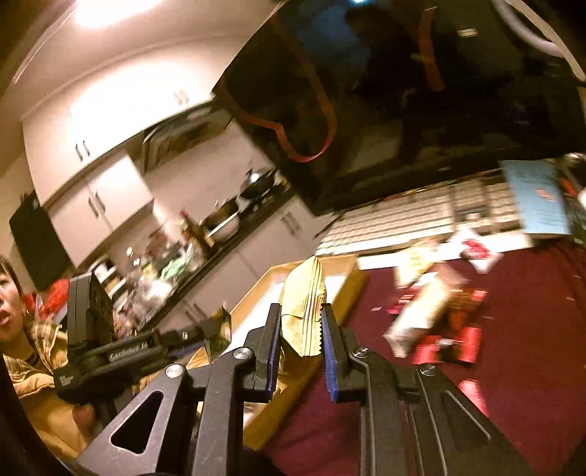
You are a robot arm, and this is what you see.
Depth estimate for the surface at (181,200), please. In centimetres, please.
146.1 centimeters
Tell me which of the surface at (296,99) and the surface at (335,344) is more distant from the lens.
The surface at (296,99)
Roughly how far is the surface at (335,344) from the surface at (296,99) in the actual scene? In centimetres, please.
42.8 centimeters
Relative to the surface at (189,320), how far back does the surface at (251,148) sit? In centimetres, please.
93.6 centimeters
